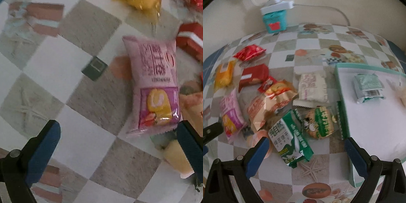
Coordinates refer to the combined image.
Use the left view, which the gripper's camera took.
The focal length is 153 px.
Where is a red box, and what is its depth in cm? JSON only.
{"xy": [200, 45], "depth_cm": 16.8}
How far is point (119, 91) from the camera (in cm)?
16.5
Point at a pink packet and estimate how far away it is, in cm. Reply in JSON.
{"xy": [153, 87], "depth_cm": 13.4}
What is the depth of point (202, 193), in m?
0.156
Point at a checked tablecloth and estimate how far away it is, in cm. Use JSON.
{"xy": [93, 21], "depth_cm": 17.6}
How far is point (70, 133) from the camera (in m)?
0.149
